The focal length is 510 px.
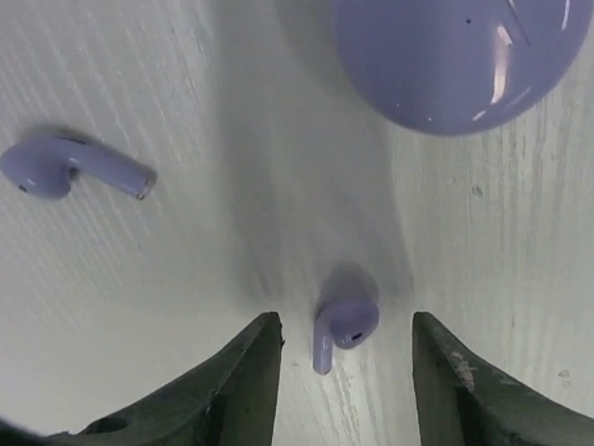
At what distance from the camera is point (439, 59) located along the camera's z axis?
0.09 m

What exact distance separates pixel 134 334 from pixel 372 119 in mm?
101

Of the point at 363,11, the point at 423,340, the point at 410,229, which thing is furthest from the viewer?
the point at 410,229

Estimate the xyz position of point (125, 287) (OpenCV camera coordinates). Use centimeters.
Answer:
(-5.0, 1.9, 15.4)

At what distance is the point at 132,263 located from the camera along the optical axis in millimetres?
149

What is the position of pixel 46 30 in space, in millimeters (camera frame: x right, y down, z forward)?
(-53, -40, 117)

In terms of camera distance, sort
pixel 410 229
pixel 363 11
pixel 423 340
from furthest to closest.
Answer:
pixel 410 229 → pixel 423 340 → pixel 363 11

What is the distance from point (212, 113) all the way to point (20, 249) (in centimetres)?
7.0

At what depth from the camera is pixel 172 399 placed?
0.282ft

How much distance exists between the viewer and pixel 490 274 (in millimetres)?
141

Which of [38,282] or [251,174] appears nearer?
[251,174]

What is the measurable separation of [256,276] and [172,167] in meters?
0.04

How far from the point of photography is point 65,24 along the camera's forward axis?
0.378 feet

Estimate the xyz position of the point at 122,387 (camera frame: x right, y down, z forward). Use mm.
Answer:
(-59, 56, 179)

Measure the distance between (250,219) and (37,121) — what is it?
0.05m

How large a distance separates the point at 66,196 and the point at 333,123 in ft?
0.23

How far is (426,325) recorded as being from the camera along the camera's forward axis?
0.404ft

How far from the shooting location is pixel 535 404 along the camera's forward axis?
0.253 ft

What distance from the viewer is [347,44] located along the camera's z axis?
3.80 inches

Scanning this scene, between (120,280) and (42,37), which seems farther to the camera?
(120,280)

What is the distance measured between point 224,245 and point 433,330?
6.1 centimetres

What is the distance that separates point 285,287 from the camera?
0.15 metres

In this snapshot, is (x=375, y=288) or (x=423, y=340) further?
(x=375, y=288)
